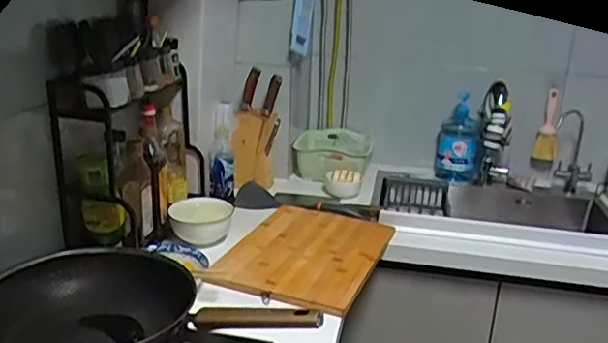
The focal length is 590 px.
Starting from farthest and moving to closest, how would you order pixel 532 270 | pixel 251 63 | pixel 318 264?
pixel 251 63 > pixel 532 270 > pixel 318 264

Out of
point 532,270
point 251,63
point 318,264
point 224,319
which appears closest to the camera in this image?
point 224,319

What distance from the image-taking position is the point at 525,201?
1.71 meters

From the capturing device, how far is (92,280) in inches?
36.94

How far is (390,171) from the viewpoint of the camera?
1.80 metres

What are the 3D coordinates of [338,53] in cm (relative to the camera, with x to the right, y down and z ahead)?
(9.9, -33.9, 169.7)

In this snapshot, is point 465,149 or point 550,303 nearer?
point 550,303

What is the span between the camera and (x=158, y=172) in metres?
1.26

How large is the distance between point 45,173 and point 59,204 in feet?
0.23

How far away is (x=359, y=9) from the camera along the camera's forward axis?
5.567 feet

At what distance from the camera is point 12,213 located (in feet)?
3.94

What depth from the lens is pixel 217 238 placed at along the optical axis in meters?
1.32

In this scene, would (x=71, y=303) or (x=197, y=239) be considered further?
(x=197, y=239)

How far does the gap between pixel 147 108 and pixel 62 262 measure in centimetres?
45.5

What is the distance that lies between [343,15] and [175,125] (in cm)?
60.2

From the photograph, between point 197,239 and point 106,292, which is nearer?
point 106,292

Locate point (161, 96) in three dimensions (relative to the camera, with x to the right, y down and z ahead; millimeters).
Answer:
(-327, -172, 1348)

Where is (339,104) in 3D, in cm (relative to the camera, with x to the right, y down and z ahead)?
(10.9, -20.8, 182.3)

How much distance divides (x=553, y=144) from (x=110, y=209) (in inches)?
51.30

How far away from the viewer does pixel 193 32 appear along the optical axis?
134.2cm

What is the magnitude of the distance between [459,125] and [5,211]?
1.18 m

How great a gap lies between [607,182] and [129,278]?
133.2 cm

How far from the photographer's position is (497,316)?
4.753ft
